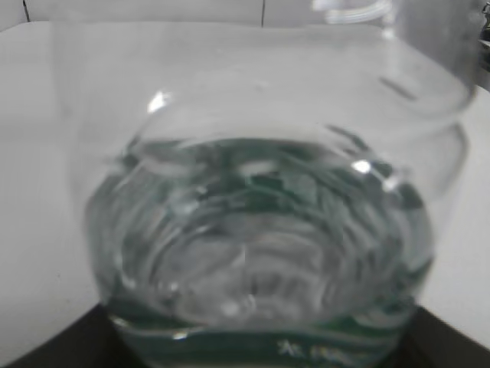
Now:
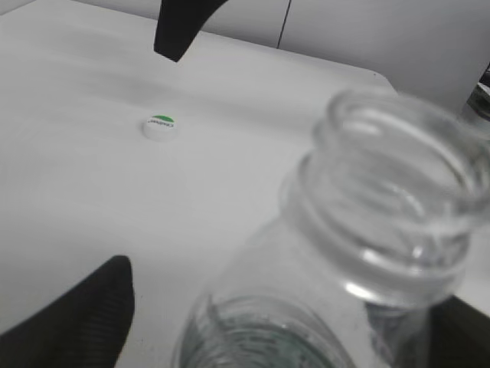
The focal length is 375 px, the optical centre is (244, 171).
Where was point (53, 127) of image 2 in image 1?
[33, 113]
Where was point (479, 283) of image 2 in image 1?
out of view
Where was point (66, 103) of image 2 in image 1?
[46, 93]
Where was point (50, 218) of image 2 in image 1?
[32, 187]
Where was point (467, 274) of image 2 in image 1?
out of view
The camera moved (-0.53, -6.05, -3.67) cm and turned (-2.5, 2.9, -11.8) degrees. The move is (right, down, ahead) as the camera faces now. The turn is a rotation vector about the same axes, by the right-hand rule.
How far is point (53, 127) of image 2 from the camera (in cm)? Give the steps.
Same point in image 1: (33, 113)
Lens distortion: small
Without the rotation = (33, 113) rotated by (2.5, -2.9, 11.8) degrees = (24, 48)
Shift in y = 48 - 127 = -79 px
Pixels from centre = 48 - 171 = -123 px
Depth = (focal length * move down - pixels from centre * move ahead) / shift = (375 * (-6.05) - (-123) * (-3.67)) / (-79) = (-2268.75 - 451.41) / (-79) = -2720.16 / (-79) = 34.4 cm
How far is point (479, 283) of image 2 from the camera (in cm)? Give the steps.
Same point in image 1: out of view, so can't triangulate
Depth by eye: about 30.4 cm
